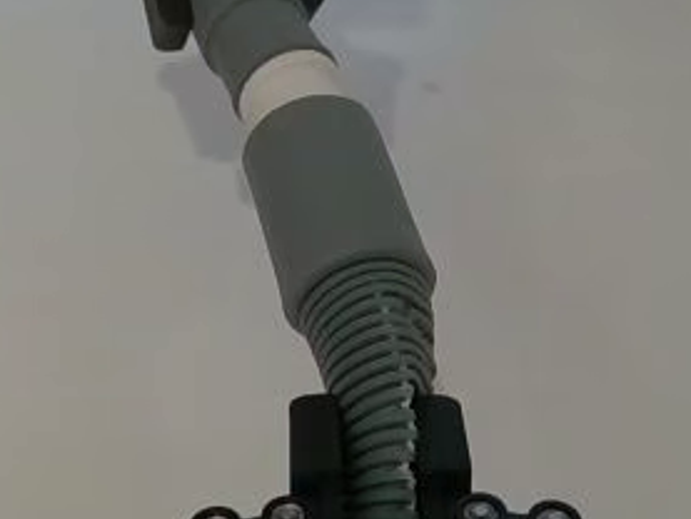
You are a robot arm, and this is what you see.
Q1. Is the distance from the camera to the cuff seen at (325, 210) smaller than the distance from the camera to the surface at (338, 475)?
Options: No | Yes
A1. No

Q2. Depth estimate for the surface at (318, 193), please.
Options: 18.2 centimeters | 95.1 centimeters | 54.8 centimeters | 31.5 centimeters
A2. 18.2 centimeters

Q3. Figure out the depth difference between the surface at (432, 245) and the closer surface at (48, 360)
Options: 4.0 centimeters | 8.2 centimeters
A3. 8.2 centimeters

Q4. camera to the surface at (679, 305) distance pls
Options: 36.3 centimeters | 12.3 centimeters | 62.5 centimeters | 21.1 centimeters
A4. 36.3 centimeters

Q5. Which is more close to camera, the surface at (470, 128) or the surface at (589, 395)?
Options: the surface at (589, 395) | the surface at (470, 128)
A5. the surface at (589, 395)

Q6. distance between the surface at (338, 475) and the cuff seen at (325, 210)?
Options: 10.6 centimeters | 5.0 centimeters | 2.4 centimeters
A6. 5.0 centimeters

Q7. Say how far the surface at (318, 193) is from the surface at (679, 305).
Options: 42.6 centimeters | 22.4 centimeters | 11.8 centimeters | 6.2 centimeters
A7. 22.4 centimeters

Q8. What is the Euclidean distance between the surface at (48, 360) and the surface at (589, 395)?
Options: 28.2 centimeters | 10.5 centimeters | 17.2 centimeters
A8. 17.2 centimeters

